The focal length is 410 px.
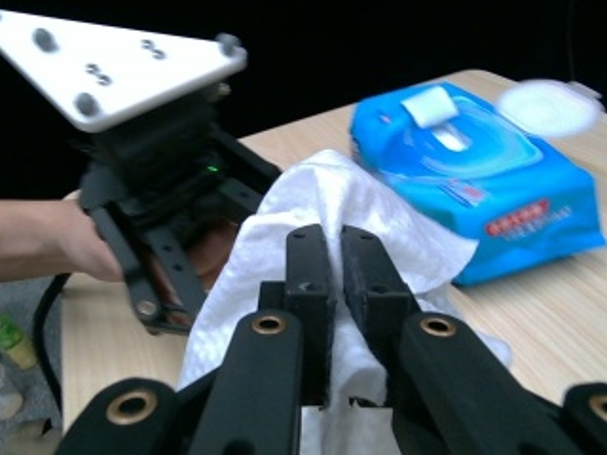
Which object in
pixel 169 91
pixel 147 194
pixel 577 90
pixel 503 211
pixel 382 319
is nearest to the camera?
pixel 382 319

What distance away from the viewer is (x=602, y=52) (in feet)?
4.087

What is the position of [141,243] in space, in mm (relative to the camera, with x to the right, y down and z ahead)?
(-71, 7, 178)

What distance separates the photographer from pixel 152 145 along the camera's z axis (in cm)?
14.5

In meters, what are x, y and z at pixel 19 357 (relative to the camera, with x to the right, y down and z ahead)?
(-0.732, 0.336, 1.030)

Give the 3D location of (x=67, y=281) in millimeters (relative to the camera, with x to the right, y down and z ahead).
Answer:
(-203, 47, 346)

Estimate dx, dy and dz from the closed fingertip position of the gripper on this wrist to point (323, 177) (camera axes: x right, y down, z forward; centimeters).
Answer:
(0.1, -2.2, 1.1)

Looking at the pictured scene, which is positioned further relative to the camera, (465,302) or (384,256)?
(465,302)

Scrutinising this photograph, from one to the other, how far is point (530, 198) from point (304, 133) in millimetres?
290

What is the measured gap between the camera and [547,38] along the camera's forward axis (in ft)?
3.734

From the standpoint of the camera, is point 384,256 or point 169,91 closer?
point 384,256

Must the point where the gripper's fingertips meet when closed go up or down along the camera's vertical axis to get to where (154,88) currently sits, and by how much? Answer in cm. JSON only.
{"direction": "up", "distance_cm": 5.2}

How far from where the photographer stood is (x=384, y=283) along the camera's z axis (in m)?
0.078

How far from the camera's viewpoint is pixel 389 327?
2.95 inches

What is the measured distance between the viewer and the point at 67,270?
0.920ft

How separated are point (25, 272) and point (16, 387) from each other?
97.3 centimetres

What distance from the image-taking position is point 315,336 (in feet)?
0.244

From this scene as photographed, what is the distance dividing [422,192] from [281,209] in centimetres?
20.5

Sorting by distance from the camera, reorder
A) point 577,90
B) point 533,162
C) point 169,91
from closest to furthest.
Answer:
point 169,91 → point 533,162 → point 577,90

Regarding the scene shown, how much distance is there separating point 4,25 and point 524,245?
1.014ft

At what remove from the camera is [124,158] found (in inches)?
5.51

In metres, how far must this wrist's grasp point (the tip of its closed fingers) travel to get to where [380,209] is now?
0.027

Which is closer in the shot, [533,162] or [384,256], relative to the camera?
[384,256]

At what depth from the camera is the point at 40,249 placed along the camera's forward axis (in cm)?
26.3

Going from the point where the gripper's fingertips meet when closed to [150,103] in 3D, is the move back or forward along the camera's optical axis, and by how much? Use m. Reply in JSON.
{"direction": "forward", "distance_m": 0.018}

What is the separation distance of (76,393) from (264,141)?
13.32 inches

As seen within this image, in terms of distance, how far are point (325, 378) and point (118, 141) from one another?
10.9cm
